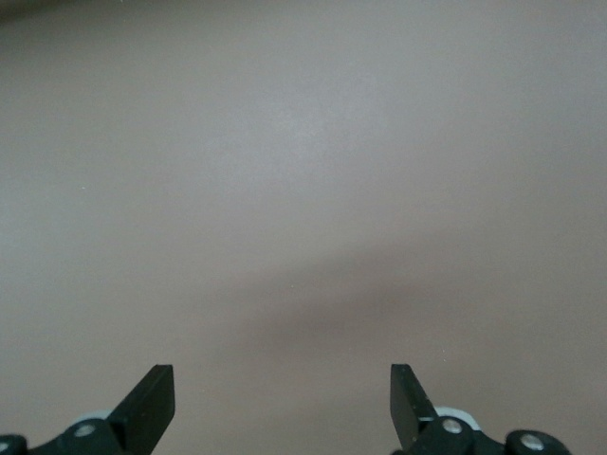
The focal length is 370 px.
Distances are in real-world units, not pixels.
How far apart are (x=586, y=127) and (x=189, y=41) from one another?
595mm

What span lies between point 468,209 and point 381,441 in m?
0.400

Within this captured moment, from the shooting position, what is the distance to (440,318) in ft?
1.882

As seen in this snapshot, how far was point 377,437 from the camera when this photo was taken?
599mm

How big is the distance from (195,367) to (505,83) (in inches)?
25.26

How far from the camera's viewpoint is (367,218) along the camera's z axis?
55.7cm

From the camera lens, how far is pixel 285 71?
0.534 meters

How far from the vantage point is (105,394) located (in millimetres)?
599

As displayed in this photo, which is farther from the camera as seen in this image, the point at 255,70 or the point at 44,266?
the point at 44,266

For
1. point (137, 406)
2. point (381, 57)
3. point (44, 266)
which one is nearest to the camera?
point (137, 406)

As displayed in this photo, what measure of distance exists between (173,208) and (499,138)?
19.67 inches

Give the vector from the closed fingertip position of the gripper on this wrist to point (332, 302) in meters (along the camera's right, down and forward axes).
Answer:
(0.051, 0.049, 0.410)

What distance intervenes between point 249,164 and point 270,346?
0.941 feet

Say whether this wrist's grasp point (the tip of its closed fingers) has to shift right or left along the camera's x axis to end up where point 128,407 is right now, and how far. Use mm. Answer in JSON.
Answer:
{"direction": "left", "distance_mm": 47}

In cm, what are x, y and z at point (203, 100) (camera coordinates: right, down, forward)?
(-15.2, -19.4, 54.1)

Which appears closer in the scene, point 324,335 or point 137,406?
point 137,406

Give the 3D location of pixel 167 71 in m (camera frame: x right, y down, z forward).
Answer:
(-0.204, -0.235, 0.536)

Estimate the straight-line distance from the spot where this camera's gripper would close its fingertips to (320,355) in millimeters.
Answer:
443

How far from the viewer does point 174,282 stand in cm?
57.4

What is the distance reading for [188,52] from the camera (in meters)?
0.533

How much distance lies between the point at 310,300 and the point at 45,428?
496 mm

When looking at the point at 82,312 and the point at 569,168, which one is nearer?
the point at 569,168

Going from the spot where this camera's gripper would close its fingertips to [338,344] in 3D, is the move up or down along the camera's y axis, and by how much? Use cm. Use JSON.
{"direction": "down", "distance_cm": 11.7}

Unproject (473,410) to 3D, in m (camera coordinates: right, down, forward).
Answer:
(0.271, 0.291, 0.590)

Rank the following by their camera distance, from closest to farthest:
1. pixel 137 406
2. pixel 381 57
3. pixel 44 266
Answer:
pixel 137 406 → pixel 381 57 → pixel 44 266

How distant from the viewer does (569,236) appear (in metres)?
0.555

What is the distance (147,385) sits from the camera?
13.0cm
